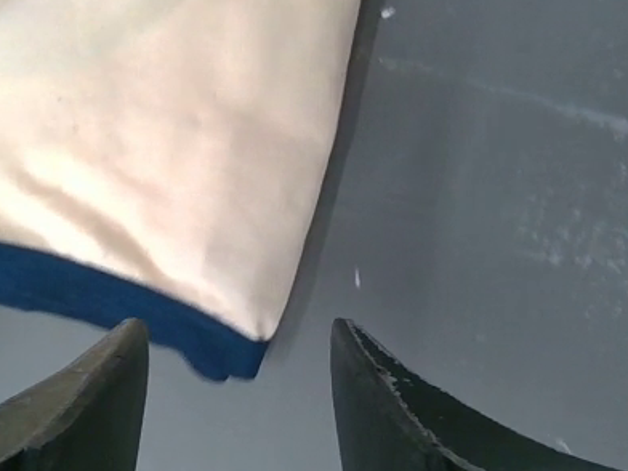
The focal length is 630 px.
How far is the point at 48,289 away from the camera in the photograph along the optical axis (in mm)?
200

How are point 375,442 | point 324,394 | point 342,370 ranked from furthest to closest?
point 324,394, point 342,370, point 375,442

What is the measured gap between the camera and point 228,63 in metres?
0.173

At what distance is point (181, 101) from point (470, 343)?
0.107m

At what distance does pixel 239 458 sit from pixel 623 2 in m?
0.173

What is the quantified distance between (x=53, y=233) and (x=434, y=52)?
4.98 inches

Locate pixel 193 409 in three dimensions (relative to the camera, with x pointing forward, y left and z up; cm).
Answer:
(21.0, 4.1, -5.9)

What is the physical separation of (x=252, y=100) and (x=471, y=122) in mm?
59

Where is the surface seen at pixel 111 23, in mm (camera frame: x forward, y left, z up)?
(176, 58, 61)

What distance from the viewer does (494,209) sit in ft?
0.556

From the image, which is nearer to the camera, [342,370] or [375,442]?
[375,442]

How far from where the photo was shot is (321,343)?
7.56 inches

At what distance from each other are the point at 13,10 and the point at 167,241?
8.3cm

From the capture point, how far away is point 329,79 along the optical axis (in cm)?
16.8

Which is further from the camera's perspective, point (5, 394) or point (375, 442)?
point (5, 394)

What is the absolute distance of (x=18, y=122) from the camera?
189 mm

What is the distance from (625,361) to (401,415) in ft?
0.359

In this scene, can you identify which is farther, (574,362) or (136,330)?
(574,362)

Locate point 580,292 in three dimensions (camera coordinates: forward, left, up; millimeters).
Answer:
(171, -69, -15)

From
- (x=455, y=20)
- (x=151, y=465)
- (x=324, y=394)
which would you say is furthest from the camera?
(x=151, y=465)

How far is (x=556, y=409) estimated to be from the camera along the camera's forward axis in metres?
0.182

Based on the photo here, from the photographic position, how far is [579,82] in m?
0.157

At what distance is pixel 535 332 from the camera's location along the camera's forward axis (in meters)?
0.177
